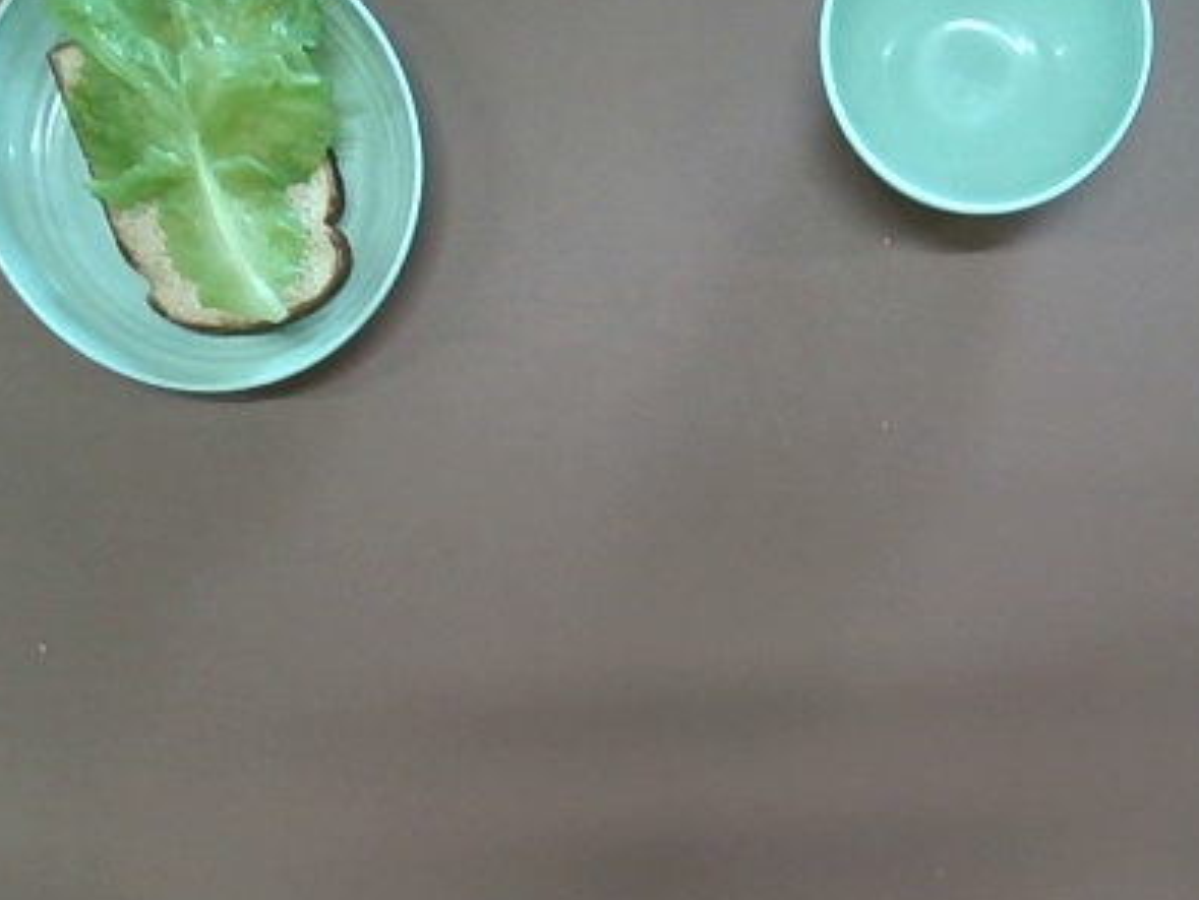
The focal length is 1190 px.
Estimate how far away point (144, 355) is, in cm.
53.1
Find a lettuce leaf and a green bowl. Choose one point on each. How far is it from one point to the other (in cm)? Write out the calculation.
Lettuce leaf: pixel (199, 105), depth ≈ 49.4 cm
Green bowl: pixel (986, 13), depth ≈ 50.5 cm
Offset in the image plane ≈ 33.6 cm
Depth offset = 50.5 - 49.4 = 1.1 cm
Total distance = √(offset in the image plane² + depth offset²) = √(33.6² + 1.1²) = 33.6 cm
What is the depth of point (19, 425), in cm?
55.1
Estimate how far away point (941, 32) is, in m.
0.508
